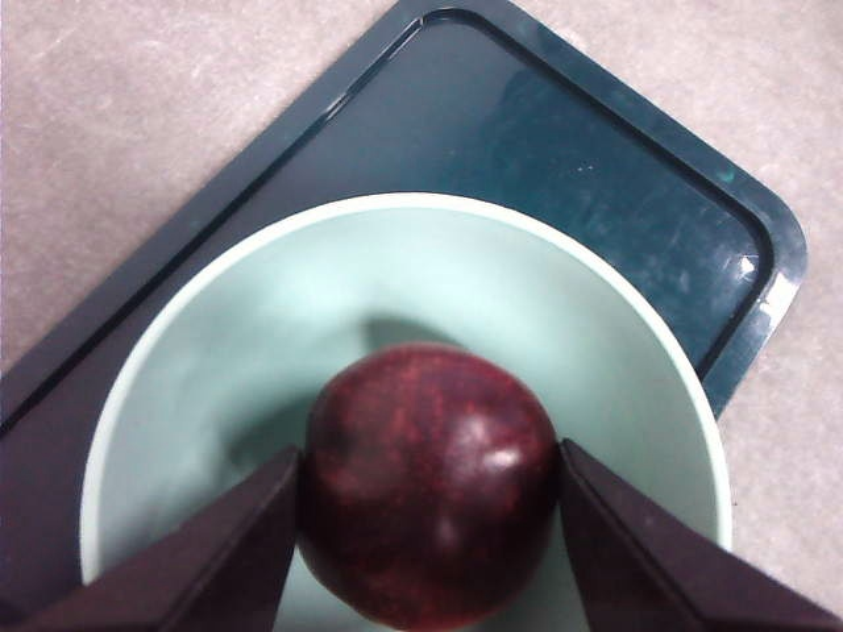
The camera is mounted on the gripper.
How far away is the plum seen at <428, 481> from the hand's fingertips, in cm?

About 1.7 centimeters straight-line.

